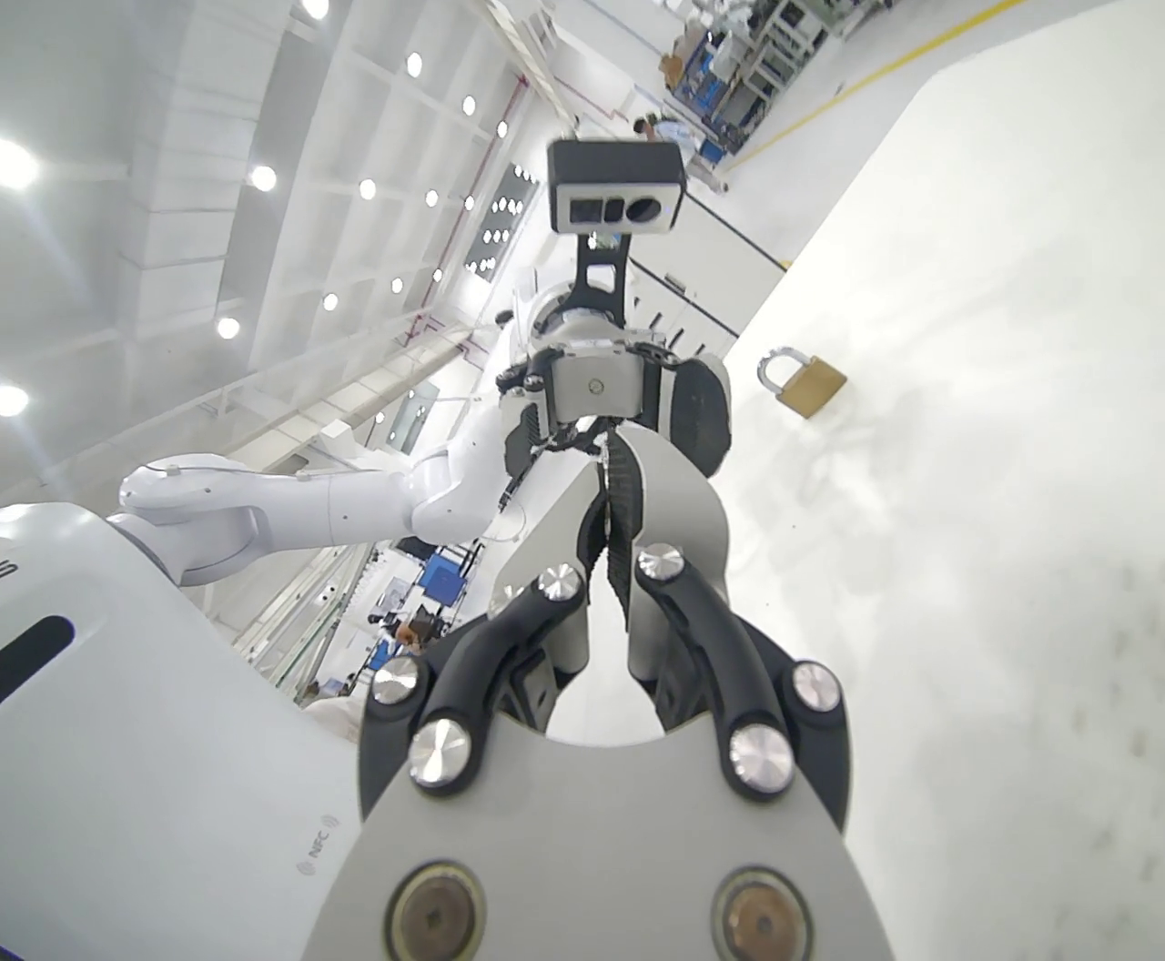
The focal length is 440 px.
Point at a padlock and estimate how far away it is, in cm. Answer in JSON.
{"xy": [811, 389], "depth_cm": 33.4}
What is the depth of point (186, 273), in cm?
320.4
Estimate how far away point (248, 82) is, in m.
2.769
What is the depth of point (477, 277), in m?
6.157
